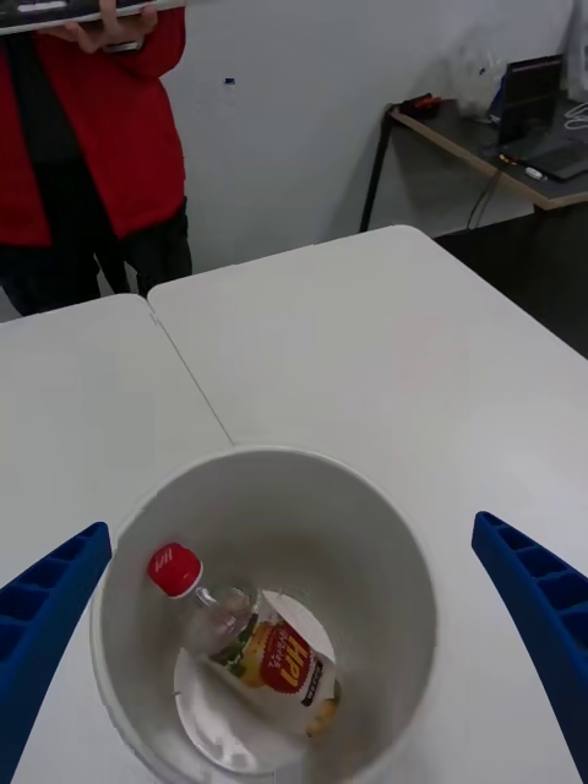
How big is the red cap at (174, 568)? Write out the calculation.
True size ≈ 3.5 cm
Endpoints: (157, 551), (193, 587)
Size in the image = √((193 - 157)² + (587 - 551)²) = 51 px
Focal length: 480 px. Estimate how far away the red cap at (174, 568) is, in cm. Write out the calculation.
Depth = focal length · true size / size in the image = 480 · 3.5 / 51 = 32.9 cm
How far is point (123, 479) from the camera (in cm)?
57.9
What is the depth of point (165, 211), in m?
0.914
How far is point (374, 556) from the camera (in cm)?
36.4
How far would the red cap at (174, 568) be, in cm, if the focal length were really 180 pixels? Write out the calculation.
Depth = focal length · true size / size in the image = 180 · 3.5 / 51 = 12.4 cm
